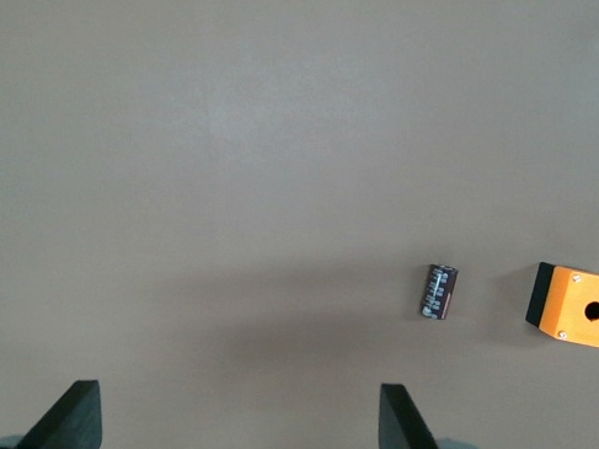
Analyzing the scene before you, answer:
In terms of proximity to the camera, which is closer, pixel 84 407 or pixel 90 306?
pixel 84 407

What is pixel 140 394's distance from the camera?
58.7 centimetres

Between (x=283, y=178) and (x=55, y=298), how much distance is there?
31.6 centimetres

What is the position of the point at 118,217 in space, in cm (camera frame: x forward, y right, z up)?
(56.3, -21.8, 0.9)

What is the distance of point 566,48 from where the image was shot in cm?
56.2

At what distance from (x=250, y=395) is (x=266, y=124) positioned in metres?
0.333

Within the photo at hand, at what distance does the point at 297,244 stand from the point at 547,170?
0.311m

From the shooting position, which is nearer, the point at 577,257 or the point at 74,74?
the point at 74,74

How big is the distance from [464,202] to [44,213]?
505 millimetres

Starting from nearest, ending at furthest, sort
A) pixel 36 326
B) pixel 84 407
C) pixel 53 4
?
1. pixel 84 407
2. pixel 53 4
3. pixel 36 326

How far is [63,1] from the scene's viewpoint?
533mm

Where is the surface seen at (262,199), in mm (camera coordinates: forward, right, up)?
(567, -44, 29)

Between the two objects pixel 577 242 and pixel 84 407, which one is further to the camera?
pixel 577 242

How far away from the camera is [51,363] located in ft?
1.898

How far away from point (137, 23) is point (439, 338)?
0.522 m

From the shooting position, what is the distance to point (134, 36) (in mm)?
541

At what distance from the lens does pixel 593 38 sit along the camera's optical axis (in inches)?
22.11

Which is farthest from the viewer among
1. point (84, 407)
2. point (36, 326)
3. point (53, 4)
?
point (36, 326)

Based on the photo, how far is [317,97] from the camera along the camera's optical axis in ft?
1.826

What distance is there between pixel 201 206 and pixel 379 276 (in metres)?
0.231

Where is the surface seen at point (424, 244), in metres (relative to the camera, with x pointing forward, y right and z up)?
(0.580, 0.150, -0.024)

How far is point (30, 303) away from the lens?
0.570m

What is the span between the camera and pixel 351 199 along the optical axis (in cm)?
57.1
